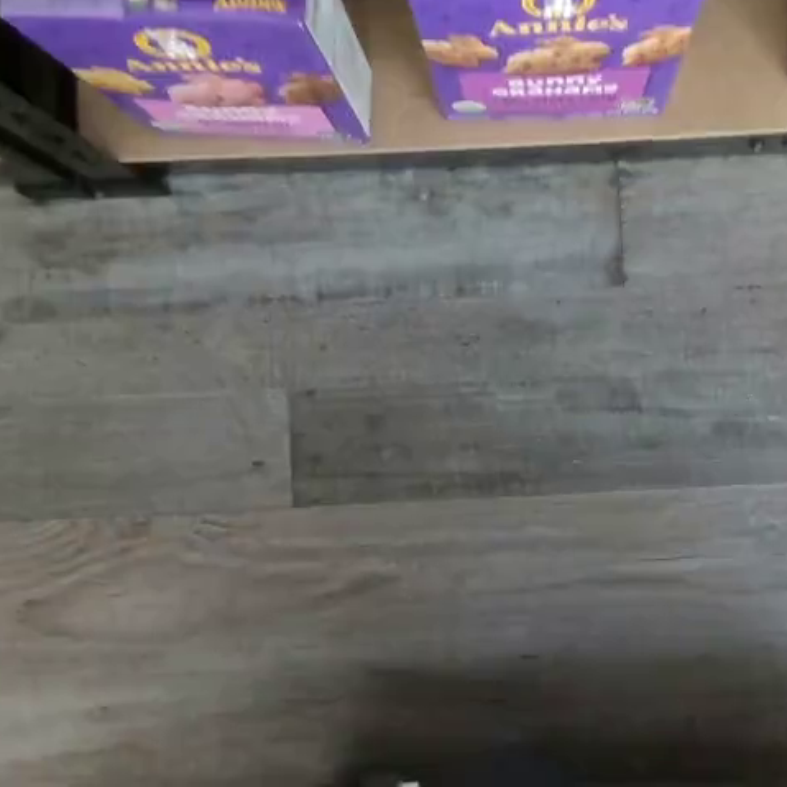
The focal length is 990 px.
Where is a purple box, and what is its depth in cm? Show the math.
Location: (506, 56)
Edge pixels: (428, 58), (681, 58)
Size in the image = 681 - 428 = 253 px
Real size ≈ 13.5 cm
Distance = focal length · real size / size in the image = 990 · 13.5 / 253 = 52.8 cm
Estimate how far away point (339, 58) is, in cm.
51.5
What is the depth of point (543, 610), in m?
0.682
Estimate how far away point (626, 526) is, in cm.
68.1
